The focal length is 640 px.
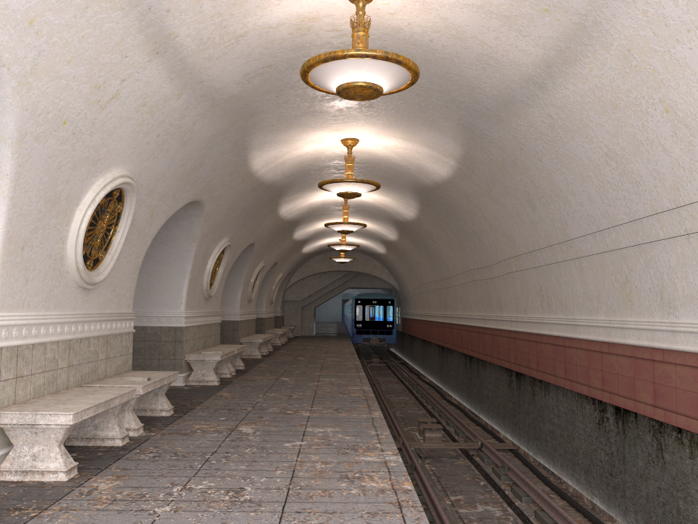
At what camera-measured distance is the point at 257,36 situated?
5.97m

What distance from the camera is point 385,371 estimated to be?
2574cm

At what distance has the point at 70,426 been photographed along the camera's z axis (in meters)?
4.78

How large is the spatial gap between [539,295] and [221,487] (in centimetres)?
628

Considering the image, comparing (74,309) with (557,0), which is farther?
(74,309)

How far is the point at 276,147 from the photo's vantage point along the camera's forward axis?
9.74 meters

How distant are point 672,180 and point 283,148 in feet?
19.8

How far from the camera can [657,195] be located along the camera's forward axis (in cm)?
562

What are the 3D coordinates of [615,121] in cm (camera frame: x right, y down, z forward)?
(233, -123, 561)

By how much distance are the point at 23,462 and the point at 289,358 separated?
12217 millimetres

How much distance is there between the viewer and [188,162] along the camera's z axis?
7861 mm

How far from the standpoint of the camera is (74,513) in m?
4.00

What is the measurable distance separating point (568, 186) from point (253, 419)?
449cm

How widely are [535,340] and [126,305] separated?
235 inches

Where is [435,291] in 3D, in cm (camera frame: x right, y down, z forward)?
(260, 89, 1932)

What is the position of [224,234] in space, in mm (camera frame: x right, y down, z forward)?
(-2340, -516, 12021)

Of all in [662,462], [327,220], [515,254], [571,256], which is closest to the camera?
[662,462]

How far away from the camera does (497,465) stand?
9672 mm

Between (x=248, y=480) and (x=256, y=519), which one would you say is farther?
(x=248, y=480)

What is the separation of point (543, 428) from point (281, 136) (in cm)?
586

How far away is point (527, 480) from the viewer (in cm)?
802

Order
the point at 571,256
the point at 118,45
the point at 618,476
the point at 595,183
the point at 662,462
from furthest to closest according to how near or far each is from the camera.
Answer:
the point at 571,256 → the point at 618,476 → the point at 595,183 → the point at 662,462 → the point at 118,45

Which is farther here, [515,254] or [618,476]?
[515,254]
